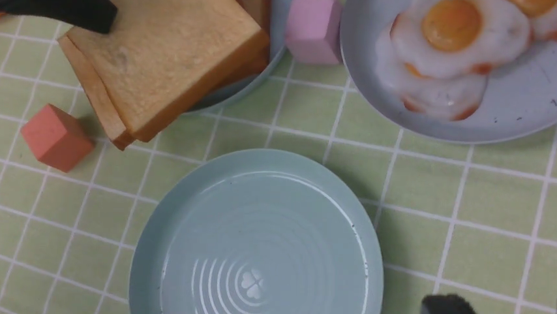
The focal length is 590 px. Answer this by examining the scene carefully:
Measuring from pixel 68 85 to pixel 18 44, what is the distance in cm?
8.5

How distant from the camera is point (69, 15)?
1.416 ft

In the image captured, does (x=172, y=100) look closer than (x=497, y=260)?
No

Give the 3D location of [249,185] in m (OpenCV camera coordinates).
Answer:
(-0.022, 0.021, 0.441)

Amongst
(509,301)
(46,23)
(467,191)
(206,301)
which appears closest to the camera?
(509,301)

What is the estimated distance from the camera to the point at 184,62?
17.18 inches

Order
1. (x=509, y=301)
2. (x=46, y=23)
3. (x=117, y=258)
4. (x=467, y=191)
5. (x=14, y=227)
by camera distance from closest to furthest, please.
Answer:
1. (x=509, y=301)
2. (x=467, y=191)
3. (x=117, y=258)
4. (x=14, y=227)
5. (x=46, y=23)

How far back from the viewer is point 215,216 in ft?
1.458

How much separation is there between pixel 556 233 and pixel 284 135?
0.196 meters

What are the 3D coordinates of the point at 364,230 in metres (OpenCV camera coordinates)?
(0.057, 0.049, 0.390)

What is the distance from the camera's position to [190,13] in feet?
1.476

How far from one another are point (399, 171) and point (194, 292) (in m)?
0.173

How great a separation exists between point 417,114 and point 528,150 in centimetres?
7.4

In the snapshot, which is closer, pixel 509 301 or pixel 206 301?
pixel 509 301

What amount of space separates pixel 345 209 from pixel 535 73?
0.500ft

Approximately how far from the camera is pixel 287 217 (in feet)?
1.387

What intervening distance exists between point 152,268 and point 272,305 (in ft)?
0.331

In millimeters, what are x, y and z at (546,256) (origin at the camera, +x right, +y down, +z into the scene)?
(162, 60, 358)

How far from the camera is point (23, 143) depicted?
0.537 metres

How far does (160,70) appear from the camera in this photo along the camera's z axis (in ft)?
1.451

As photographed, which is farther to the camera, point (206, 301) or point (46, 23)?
point (46, 23)

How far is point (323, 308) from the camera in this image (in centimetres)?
39.2

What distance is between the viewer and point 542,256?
359 mm
